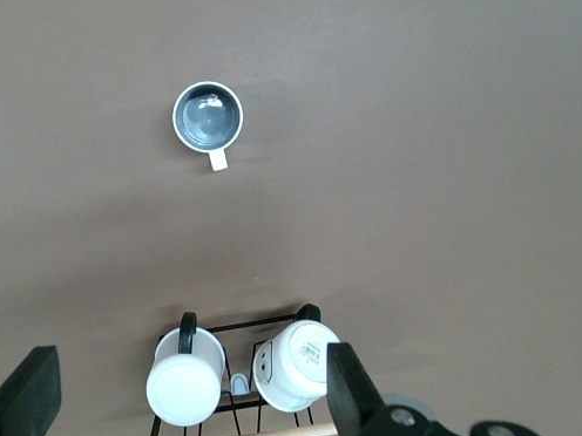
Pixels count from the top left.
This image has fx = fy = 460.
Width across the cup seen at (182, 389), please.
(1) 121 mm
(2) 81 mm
(2)
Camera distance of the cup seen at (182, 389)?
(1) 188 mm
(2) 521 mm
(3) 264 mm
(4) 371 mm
(2)
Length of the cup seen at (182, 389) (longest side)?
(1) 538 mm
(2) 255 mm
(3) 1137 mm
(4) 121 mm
(4)
